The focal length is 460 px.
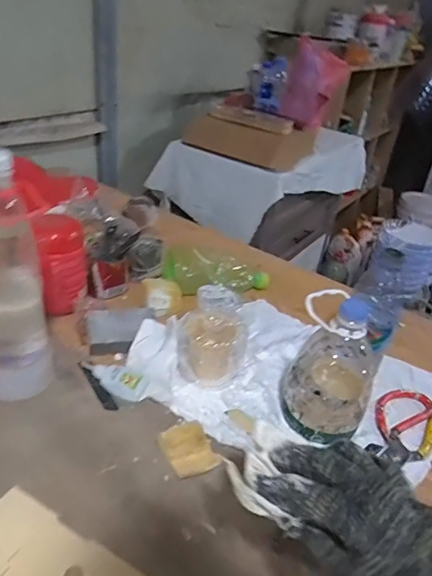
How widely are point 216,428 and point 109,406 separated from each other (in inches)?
5.31

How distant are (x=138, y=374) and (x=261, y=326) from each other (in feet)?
0.760

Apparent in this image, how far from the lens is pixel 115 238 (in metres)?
0.812

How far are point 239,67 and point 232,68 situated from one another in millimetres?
35

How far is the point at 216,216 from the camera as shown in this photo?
4.768ft

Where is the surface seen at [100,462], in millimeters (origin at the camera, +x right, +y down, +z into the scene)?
(-127, 192, 506)

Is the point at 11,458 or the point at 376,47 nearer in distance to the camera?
the point at 11,458

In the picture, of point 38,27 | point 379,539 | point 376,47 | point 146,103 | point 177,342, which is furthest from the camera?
point 376,47

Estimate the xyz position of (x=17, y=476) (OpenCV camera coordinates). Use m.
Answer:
(-0.207, 0.197, 0.478)

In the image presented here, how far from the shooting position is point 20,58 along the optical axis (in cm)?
117.3

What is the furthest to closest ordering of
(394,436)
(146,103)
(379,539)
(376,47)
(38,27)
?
(376,47), (146,103), (38,27), (394,436), (379,539)

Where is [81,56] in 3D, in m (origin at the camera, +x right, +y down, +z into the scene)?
(-0.358, -0.613, 1.217)

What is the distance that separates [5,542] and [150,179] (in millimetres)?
1331

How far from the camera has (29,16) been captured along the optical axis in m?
1.133

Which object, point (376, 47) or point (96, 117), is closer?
point (96, 117)

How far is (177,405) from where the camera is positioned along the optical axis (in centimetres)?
57.3

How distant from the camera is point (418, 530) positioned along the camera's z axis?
29.2 cm

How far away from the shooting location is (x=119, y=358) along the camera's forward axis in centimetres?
63.1

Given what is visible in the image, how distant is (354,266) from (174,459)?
74.29 inches

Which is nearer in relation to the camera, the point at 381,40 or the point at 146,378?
the point at 146,378

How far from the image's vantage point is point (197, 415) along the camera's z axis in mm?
567

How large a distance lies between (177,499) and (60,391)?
20.5 cm

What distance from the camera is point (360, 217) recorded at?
2704 mm
